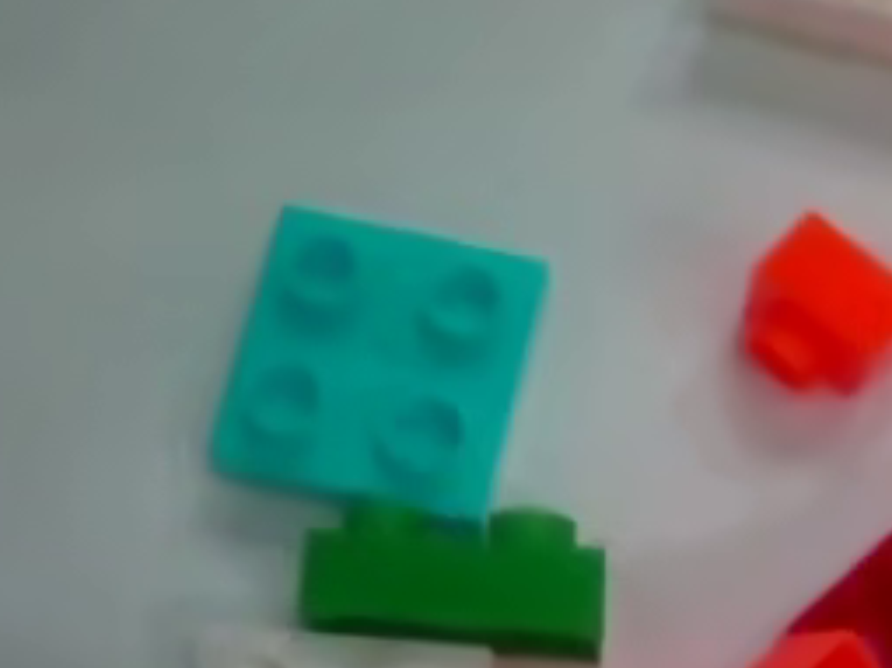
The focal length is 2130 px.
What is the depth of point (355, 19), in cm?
25.4
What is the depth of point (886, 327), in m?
0.218
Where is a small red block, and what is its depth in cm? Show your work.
Pixel: (834, 313)
Endpoints: (773, 376), (867, 253)
Apparent span = √((867 − 773)² + (376 − 253)²) = 155 px
True span ≈ 1.6 cm
Depth = focal length × true span ÷ apparent span = 2130 × 1.6 ÷ 155 = 22.0 cm
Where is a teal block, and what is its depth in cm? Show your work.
Pixel: (383, 347)
Endpoints: (242, 336), (515, 397)
Apparent span = √((515 − 242)² + (397 − 336)²) = 280 px
True span ≈ 3.0 cm
Depth = focal length × true span ÷ apparent span = 2130 × 3.0 ÷ 280 = 22.8 cm
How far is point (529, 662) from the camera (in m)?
0.227
